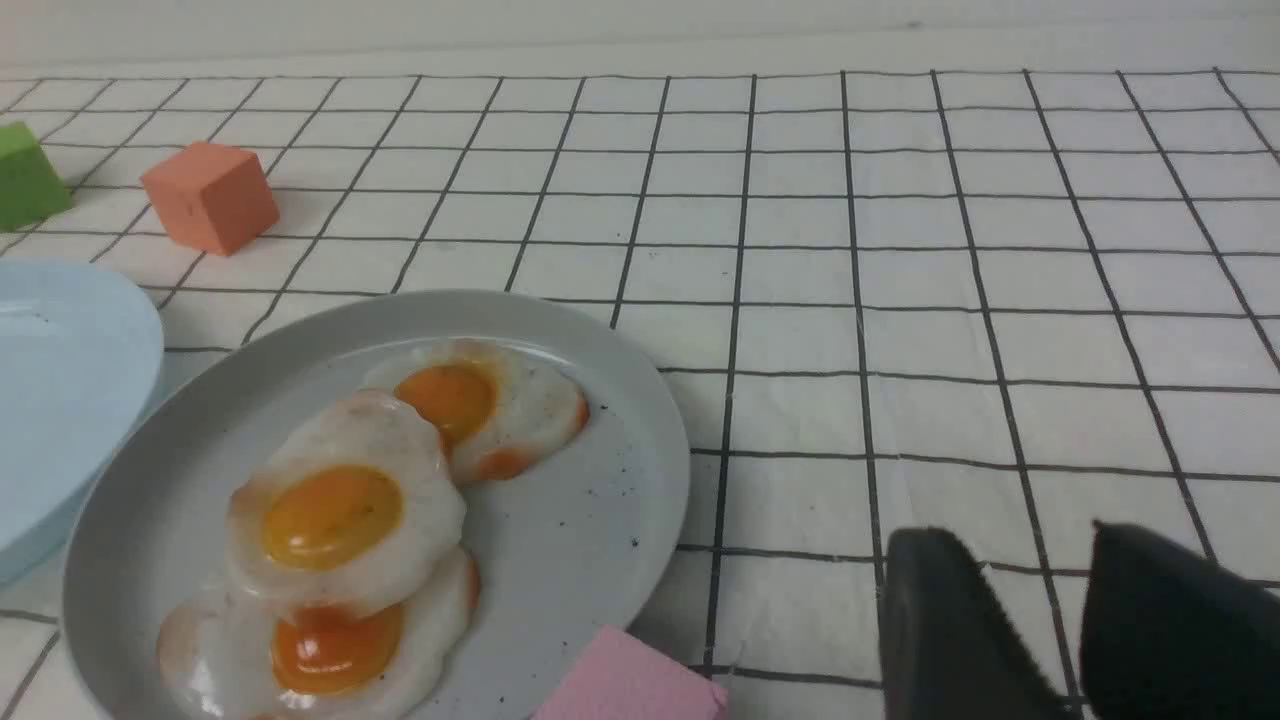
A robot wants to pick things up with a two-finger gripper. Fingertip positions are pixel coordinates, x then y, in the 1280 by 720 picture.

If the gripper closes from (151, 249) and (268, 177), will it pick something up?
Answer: Yes

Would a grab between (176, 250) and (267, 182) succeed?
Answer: Yes

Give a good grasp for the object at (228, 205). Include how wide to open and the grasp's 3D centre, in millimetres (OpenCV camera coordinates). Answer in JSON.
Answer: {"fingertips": [[147, 211], [298, 212]], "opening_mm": 73, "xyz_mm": [-200, -76, 416]}

